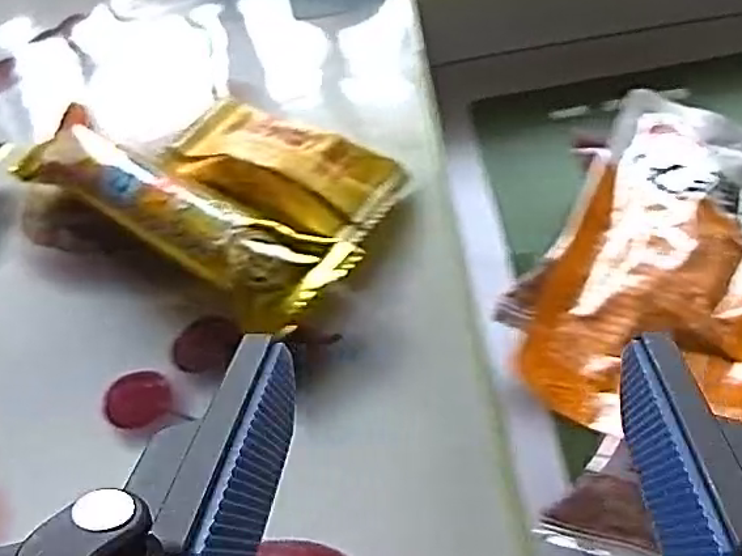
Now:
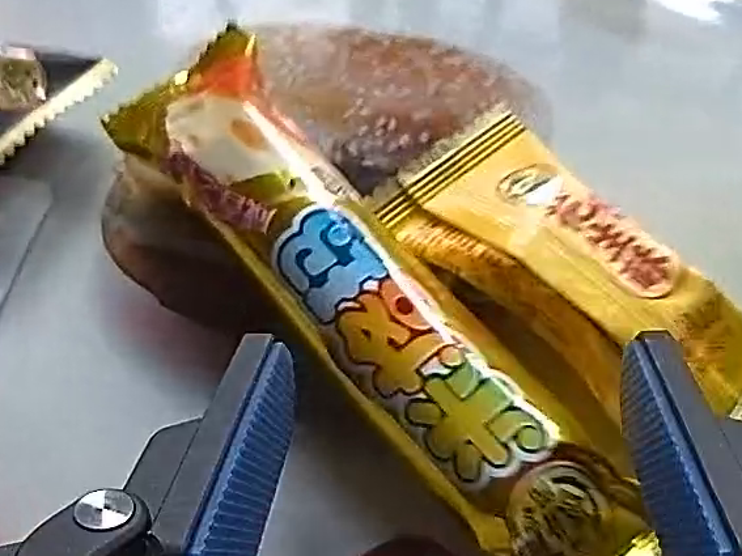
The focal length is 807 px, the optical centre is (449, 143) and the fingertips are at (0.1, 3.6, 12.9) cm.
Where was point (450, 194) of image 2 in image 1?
[200, 144]
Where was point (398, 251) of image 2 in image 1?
[168, 170]
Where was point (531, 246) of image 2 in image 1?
[237, 147]
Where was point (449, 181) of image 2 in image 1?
[199, 138]
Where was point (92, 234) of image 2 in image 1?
[17, 232]
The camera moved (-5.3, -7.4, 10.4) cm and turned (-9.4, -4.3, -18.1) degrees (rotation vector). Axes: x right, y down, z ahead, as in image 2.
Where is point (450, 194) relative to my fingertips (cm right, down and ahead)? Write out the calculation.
Match in image 1: (200, 144)
Lens distortion: small
With the camera's turn undone = (200, 144) rotated by (9.4, 4.3, 18.1) degrees = (292, -55)
Shift in y = -55 - 194 = -249 px
Pixels from centre = -55 - 143 = -198 px
Depth = (focal length * move down - pixels from centre * move ahead) / shift = (807 * (-7.4) - (-198) * 10.4) / (-249) = (-5971.8 - (-2059.2)) / (-249) = -3912.6 / (-249) = 15.7 cm
Right of the camera = (x - centre x) * depth / focal length = (450 - 449) * 15.7 / 807 = 0.0 cm
Down from the camera = (y - centre y) * depth / focal length = (194 - 143) * 15.7 / 807 = 1.0 cm
From the fingertips = (right, down, depth) - fingertips = (0.0, 1.0, 15.7) - (0.1, 3.6, 12.9) = (-0.1, -2.6, 2.8) cm
Would the fingertips close on that exact spot? no
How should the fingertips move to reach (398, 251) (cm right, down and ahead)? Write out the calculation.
Match in image 1: (168, 170)
Lens distortion: small
With the camera's turn undone = (168, 170) rotated by (9.4, 4.3, 18.1) degrees = (256, -39)
Shift in y = -39 - 251 = -290 px
Pixels from centre = -39 - 143 = -182 px
Depth = (focal length * move down - pixels from centre * move ahead) / shift = (807 * (-7.4) - (-182) * 10.4) / (-290) = (-5971.8 - (-1892.8)) / (-290) = -4079 / (-290) = 14.1 cm
Right of the camera = (x - centre x) * depth / focal length = (398 - 449) * 14.1 / 807 = -0.9 cm
Down from the camera = (y - centre y) * depth / focal length = (251 - 143) * 14.1 / 807 = 1.9 cm
From the fingertips = (right, down, depth) - fingertips = (-0.9, 1.9, 14.1) - (0.1, 3.6, 12.9) = (-1.0, -1.7, 1.2) cm
Would the fingertips close on that exact spot? no
